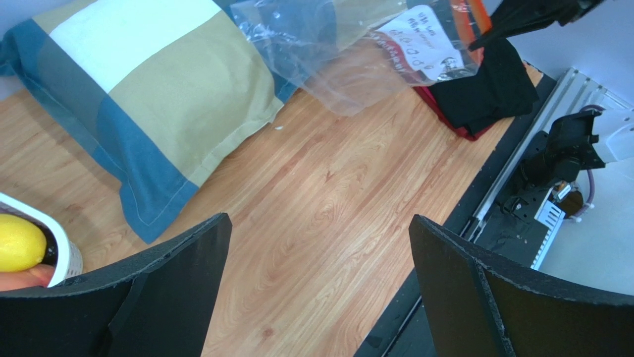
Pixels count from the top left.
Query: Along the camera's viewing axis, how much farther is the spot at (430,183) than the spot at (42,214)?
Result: 176 millimeters
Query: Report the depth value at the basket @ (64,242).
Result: 389 millimeters
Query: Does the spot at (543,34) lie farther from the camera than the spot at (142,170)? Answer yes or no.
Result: yes
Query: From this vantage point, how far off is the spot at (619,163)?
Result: 630 millimeters
